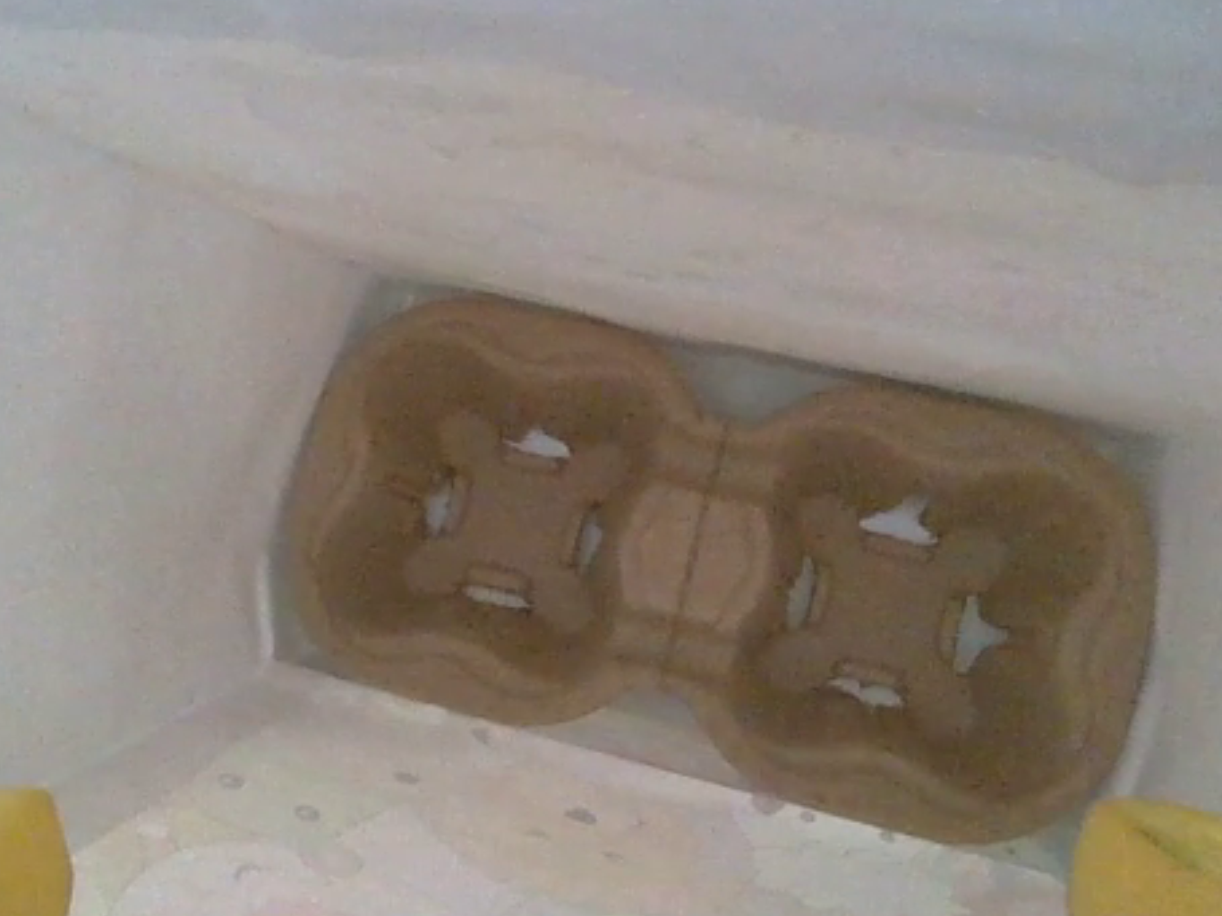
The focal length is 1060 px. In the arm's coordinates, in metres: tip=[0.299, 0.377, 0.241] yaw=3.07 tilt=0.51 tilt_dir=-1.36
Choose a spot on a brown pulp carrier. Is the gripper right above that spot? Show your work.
Brown pulp carrier: at (721, 562)
Going straight down, the gripper lands at: (674, 615)
Offset right in the image ≈ 0.012 m
Offset up in the image ≈ 0.014 m
Image right, in the arm's axes = (cos(yaw), sin(yaw)) = (cos(3.07), sin(3.07)) = (-0.997, 0.072)
Image up, in the arm's axes = (-sin(yaw), cos(yaw)) = (-0.072, -0.997)
Move = offset right × image right + offset up × image up = 0.012 × (-0.997, 0.072) + 0.014 × (-0.072, -0.997) = (-0.013, -0.013) m
New position = tip + move = (0.299, 0.377) + (-0.013, -0.013) = (0.286, 0.364) m
Distance to move = √((-0.013)² + (-0.013)²) = 0.018 m
Lined up (within 0.02 m)? 0.018 < 0.02, so yes
